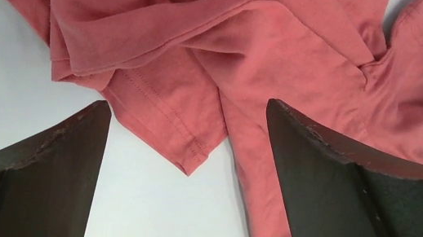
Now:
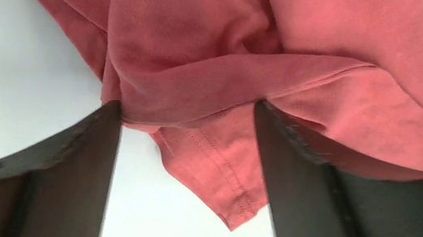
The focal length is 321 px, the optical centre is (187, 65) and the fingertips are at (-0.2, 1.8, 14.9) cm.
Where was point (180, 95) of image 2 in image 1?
[119, 36]
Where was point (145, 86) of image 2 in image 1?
[87, 33]
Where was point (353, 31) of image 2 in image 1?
out of view
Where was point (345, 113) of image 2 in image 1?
[258, 44]
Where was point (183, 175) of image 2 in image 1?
[136, 127]
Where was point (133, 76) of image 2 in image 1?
[75, 26]
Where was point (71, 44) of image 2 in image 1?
[16, 12]
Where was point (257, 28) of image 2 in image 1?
out of view
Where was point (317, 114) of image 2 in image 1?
[235, 46]
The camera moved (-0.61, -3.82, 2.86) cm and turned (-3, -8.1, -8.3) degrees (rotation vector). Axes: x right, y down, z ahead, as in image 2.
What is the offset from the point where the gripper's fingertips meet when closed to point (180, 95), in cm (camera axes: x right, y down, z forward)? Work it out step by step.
Same point in image 1: (119, 36)
Lens distortion: small
Without the rotation = (119, 36) rotated by (3, 8.1, 8.3) degrees = (171, 14)
Parallax in y = 14 − 95 = -81 px
Pixels from centre = 14 − 65 = -51 px
Depth = (focal length × move down − pixels from centre × move ahead) ÷ parallax = (321 × (-3.82) − (-51) × 2.86) ÷ (-81) = (-1226.22 − (-145.86)) ÷ (-81) = -1080.36 ÷ (-81) = 13.3 cm
Right of the camera = (x − centre x) × depth ÷ focal length = (180 − 187) × 13.3 ÷ 321 = -0.3 cm
Down from the camera = (y − centre y) × depth ÷ focal length = (95 − 65) × 13.3 ÷ 321 = 1.2 cm
From the fingertips = (right, down, depth) − fingertips = (-0.3, 1.2, 13.3) − (-0.2, 1.8, 14.9) = (-0.1, -0.6, -1.6) cm
Between the fingers? maybe
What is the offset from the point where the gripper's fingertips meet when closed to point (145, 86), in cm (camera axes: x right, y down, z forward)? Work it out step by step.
Same point in image 1: (87, 33)
Lens distortion: small
Without the rotation = (87, 33) rotated by (3, 8.1, 8.3) degrees = (141, 7)
Parallax in y = 7 − 86 = -79 px
Pixels from centre = 7 − 65 = -58 px
Depth = (focal length × move down − pixels from centre × move ahead) ÷ parallax = (321 × (-3.82) − (-58) × 2.86) ÷ (-79) = (-1226.22 − (-165.88)) ÷ (-79) = -1060.34 ÷ (-79) = 13.4 cm
Right of the camera = (x − centre x) × depth ÷ focal length = (145 − 187) × 13.4 ÷ 321 = -1.8 cm
Down from the camera = (y − centre y) × depth ÷ focal length = (86 − 65) × 13.4 ÷ 321 = 0.9 cm
From the fingertips = (right, down, depth) − fingertips = (-1.8, 0.9, 13.4) − (-0.2, 1.8, 14.9) = (-1.6, -0.9, -1.5) cm
Between the fingers? maybe
